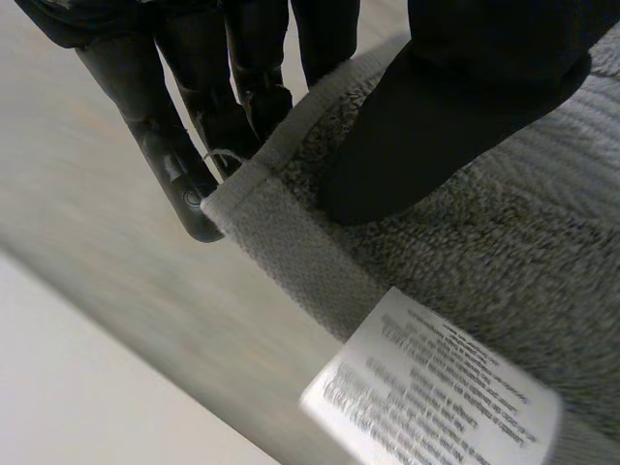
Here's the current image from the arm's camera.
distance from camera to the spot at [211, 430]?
0.491 m
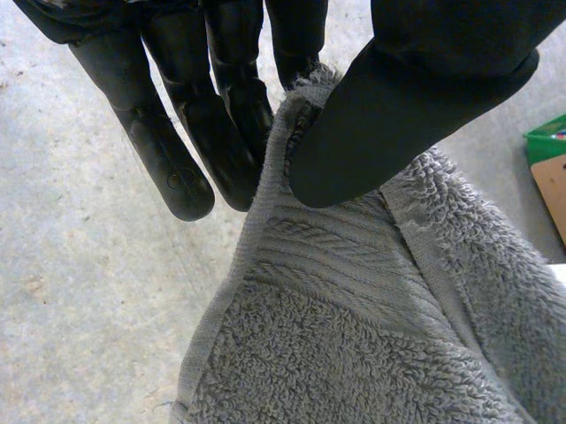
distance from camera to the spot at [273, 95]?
0.871 m
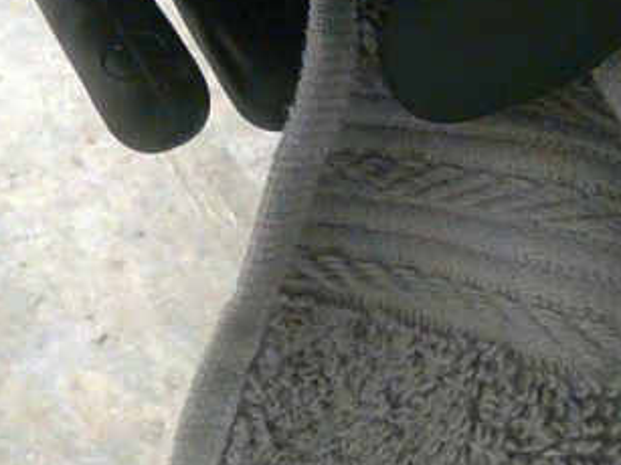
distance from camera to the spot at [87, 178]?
0.698 m
